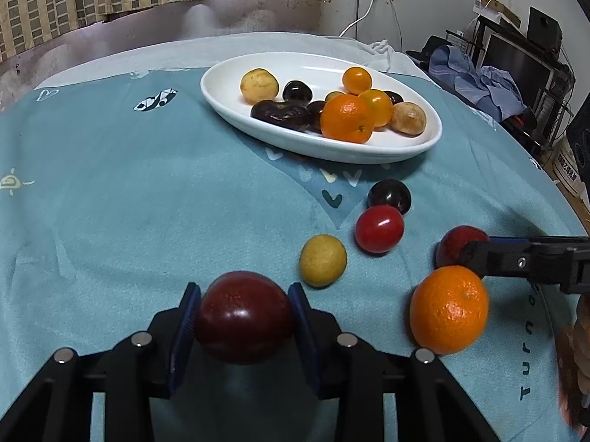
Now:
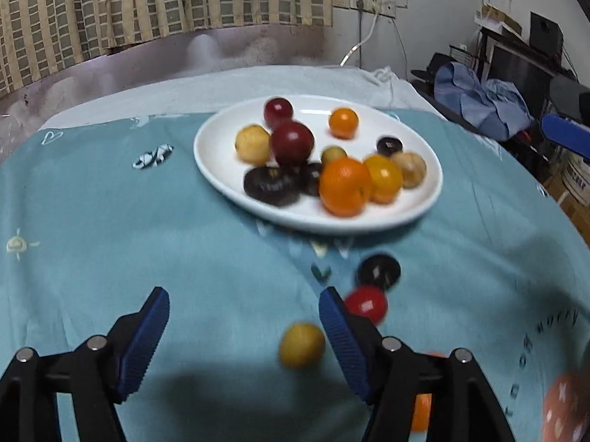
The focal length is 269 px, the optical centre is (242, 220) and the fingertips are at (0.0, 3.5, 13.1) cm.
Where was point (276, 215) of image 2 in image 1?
[288, 137]
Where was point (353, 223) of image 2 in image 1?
[364, 146]
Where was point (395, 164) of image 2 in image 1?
[396, 110]
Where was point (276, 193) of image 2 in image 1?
[285, 120]
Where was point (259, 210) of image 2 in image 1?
[270, 134]
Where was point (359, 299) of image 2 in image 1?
[376, 217]
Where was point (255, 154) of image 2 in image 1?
[261, 92]
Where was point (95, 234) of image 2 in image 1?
[95, 167]
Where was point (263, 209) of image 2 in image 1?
[274, 130]
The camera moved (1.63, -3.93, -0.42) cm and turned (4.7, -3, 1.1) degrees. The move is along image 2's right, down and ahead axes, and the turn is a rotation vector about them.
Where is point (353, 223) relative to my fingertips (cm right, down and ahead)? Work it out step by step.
Same point in image 1: (364, 146)
Lens distortion: too large to triangulate
Depth by eye ≈ 16.3 cm
Right of the camera ≈ 7.1 cm
Down from the camera ≈ 0.2 cm
Offset = (right, down, depth) − fingertips = (7.1, 0.2, 16.3) − (0.0, 3.5, 13.1) = (7.1, -3.3, 3.2) cm
Between the fingers? no
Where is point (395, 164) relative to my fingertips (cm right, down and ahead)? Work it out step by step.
Same point in image 1: (396, 110)
Lens distortion: too large to triangulate
Depth by eye ≈ 20.4 cm
Right of the camera ≈ 13.3 cm
Down from the camera ≈ -4.9 cm
Offset = (right, down, depth) − fingertips = (13.3, -4.9, 20.4) − (0.0, 3.5, 13.1) = (13.3, -8.4, 7.3) cm
Between the fingers? no
